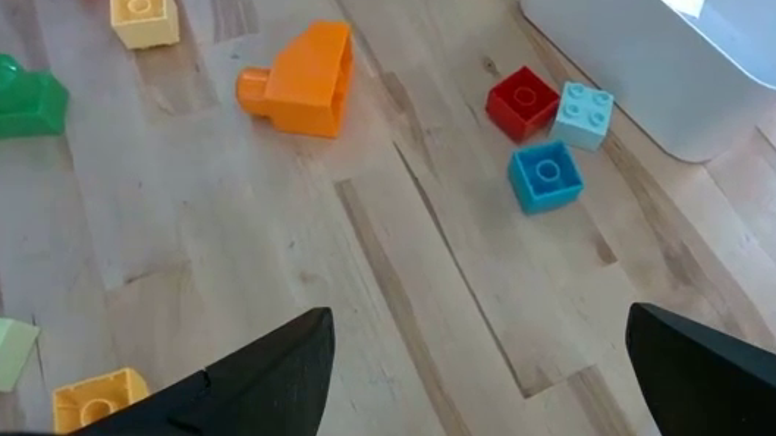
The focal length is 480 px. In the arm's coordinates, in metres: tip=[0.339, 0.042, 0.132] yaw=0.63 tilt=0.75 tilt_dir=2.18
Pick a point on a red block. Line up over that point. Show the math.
Red block: pixel (522, 97)
Where the gripper would land: (463, 396)
Error right in the image ≈ 0.037 m
Error up in the image ≈ 0.175 m
Image right, in the arm's axes = (cos(yaw), sin(yaw)) = (cos(0.63), sin(0.63)) = (0.808, 0.589)
Image up, in the arm's axes = (-sin(yaw), cos(yaw)) = (-0.589, 0.808)
Move = error right · image right + error up · image up = 0.037 · (0.808, 0.589) + 0.175 · (-0.589, 0.808) = (-0.073, 0.163) m
Goal = tip + move = (0.339, 0.042) + (-0.073, 0.163) = (0.266, 0.205) m
Distance to move = √((-0.073)² + 0.163²) = 0.179 m
Lined up before the move (within 0.02 m)? 0.179 ≥ 0.02, so no
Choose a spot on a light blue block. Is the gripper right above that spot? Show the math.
Light blue block: pixel (544, 175)
Where the gripper would land: (463, 396)
Error right in the image ≈ 0.048 m
Error up in the image ≈ 0.122 m
Image right, in the arm's axes = (cos(yaw), sin(yaw)) = (cos(0.63), sin(0.63)) = (0.808, 0.589)
Image up, in the arm's axes = (-sin(yaw), cos(yaw)) = (-0.589, 0.808)
Move = error right · image right + error up · image up = 0.048 · (0.808, 0.589) + 0.122 · (-0.589, 0.808) = (-0.033, 0.127) m
Goal = tip + move = (0.339, 0.042) + (-0.033, 0.127) = (0.306, 0.169) m
Distance to move = √((-0.033)² + 0.127²) = 0.131 m
Lined up (within 0.02 m)? 0.131 ≥ 0.02, so no
